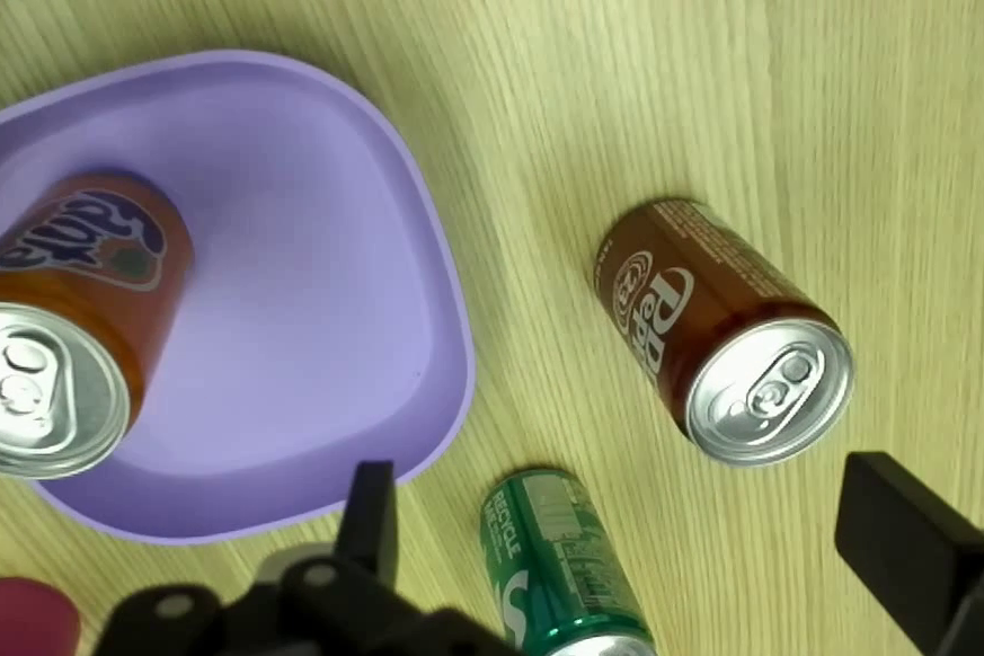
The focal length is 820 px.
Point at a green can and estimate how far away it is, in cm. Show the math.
Pixel: (558, 551)
Edge pixels: (497, 607), (616, 554)
Size in the image = √((616 - 497)² + (607 - 554)²) = 130 px
Physical size ≈ 5.4 cm
Distance from the camera = focal length × physical size / size in the image = 820 × 5.4 / 130 = 34.1 cm
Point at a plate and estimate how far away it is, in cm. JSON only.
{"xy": [299, 272], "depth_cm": 31.9}
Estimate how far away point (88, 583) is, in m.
0.391
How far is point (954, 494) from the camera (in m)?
0.441
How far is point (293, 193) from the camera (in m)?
0.301
